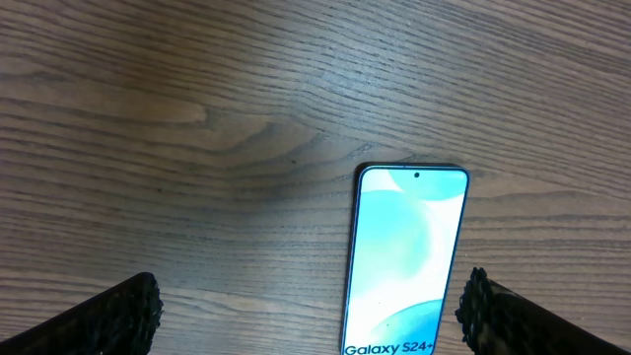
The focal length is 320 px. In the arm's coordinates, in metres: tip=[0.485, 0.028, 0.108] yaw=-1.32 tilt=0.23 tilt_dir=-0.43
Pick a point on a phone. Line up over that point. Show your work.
Phone: at (410, 195)
Going straight down, the gripper lands at: (288, 183)
Gap right in the picture ≈ 0.078 m
Gap up in the picture ≈ -0.007 m
Picture right, in the arm's axes = (cos(yaw), sin(yaw)) = (cos(-1.32), sin(-1.32)) = (0.248, -0.969)
Picture up, in the arm's axes = (-sin(yaw), cos(yaw)) = (0.969, 0.248)
Move = gap right × picture right + gap up × picture up = 0.078 × (0.248, -0.969) + (-0.007) × (0.969, 0.248) = (0.013, -0.077) m
Target = tip + move = (0.485, 0.028) + (0.013, -0.077) = (0.498, -0.049) m
Length of the move = √(0.013² + (-0.077)²) = 0.078 m
Lined up already (within 0.02 m)? 0.078 ≥ 0.02, so no
